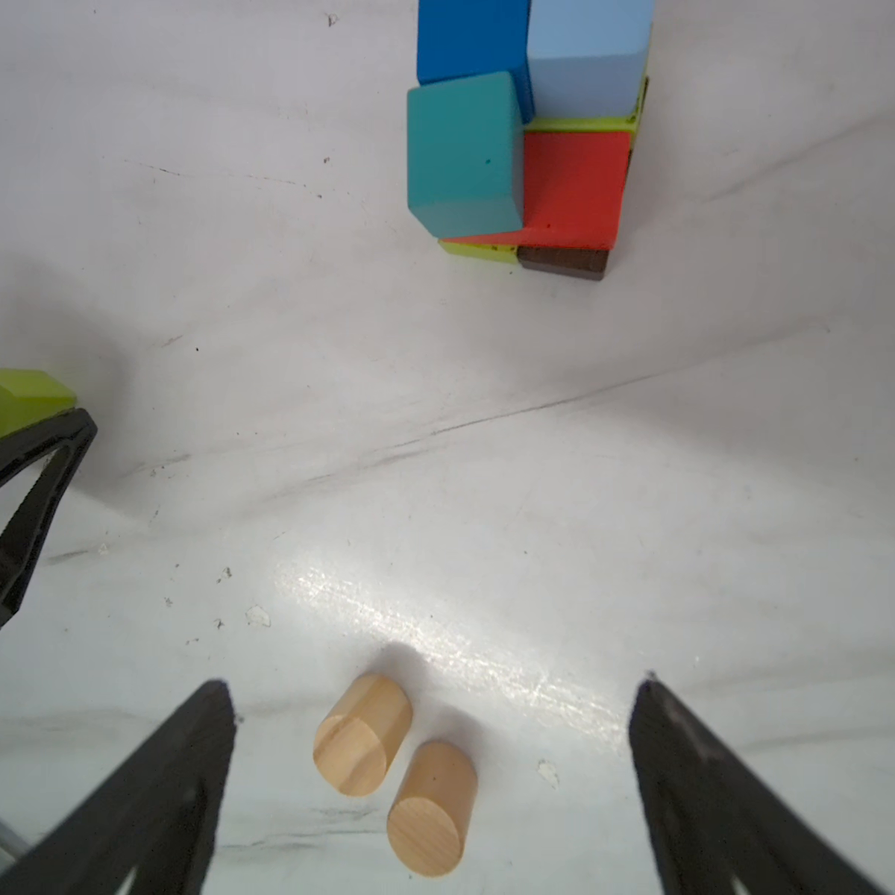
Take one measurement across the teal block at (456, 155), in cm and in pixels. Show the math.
Physical span ≈ 3.1 cm
Edge pixels: (408, 155), (523, 155)
Apparent span = 523 - 408 = 115 px
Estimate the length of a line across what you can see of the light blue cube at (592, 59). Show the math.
Physical span ≈ 2.9 cm
Edge pixels: (527, 59), (646, 59)
Apparent span = 646 - 527 = 119 px
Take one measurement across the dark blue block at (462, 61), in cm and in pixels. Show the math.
Physical span ≈ 3.0 cm
Edge pixels: (417, 61), (526, 61)
Apparent span = 526 - 417 = 109 px
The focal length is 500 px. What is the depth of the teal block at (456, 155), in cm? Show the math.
Depth = focal length * physical span / apparent span = 500 * 3.1 / 115 = 13.5 cm
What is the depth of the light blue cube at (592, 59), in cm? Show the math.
Depth = focal length * physical span / apparent span = 500 * 2.9 / 119 = 12.2 cm
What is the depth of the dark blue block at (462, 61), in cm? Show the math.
Depth = focal length * physical span / apparent span = 500 * 3.0 / 109 = 13.8 cm
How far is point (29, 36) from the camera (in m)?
0.256
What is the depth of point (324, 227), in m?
0.213
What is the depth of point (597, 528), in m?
0.187
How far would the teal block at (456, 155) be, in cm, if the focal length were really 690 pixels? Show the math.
Depth = focal length * physical span / apparent span = 690 * 3.1 / 115 = 18.6 cm
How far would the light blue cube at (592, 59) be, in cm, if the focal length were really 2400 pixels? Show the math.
Depth = focal length * physical span / apparent span = 2400 * 2.9 / 119 = 58.5 cm
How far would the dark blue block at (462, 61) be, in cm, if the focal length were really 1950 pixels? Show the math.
Depth = focal length * physical span / apparent span = 1950 * 3.0 / 109 = 53.7 cm
